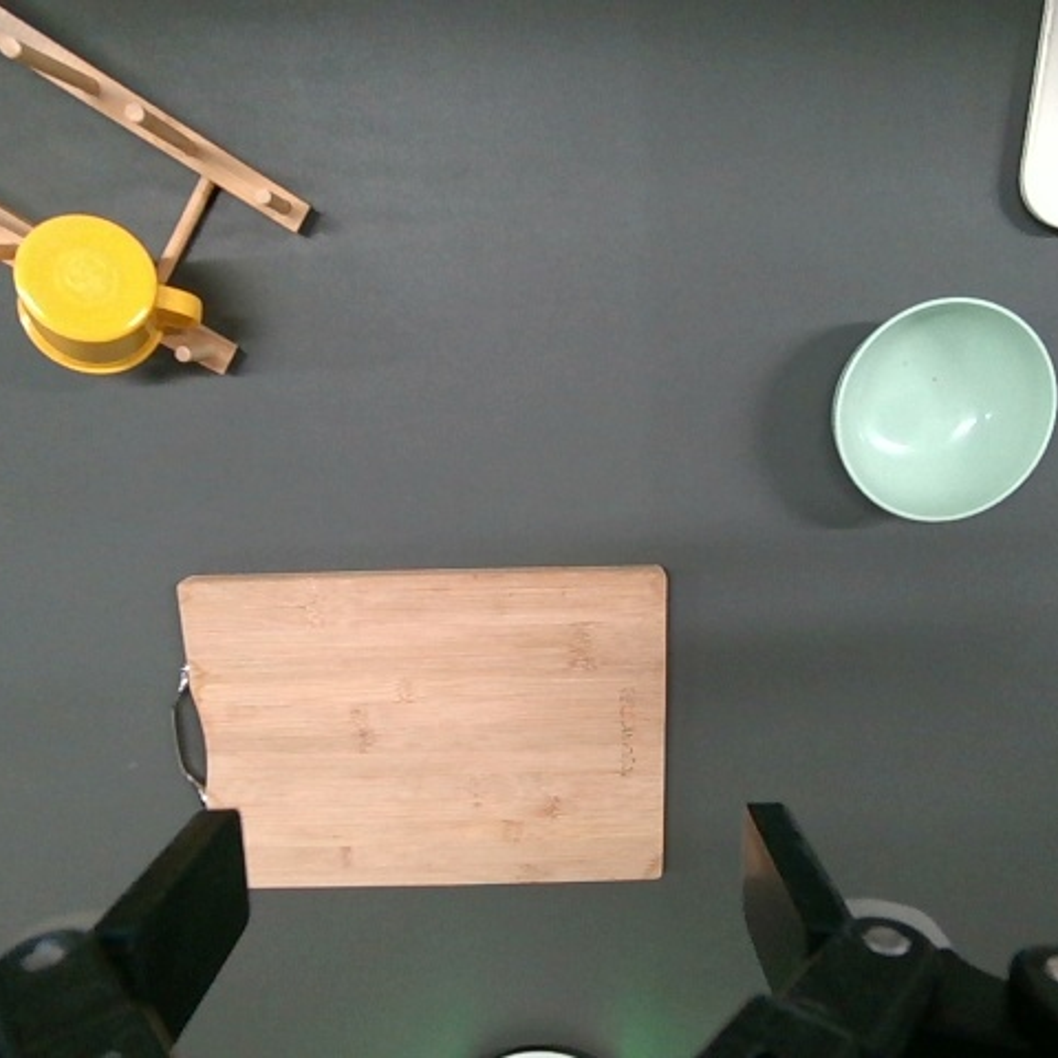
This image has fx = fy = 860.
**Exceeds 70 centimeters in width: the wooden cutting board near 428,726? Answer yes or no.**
no

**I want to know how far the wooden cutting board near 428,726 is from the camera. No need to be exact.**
It's 60 centimeters away.

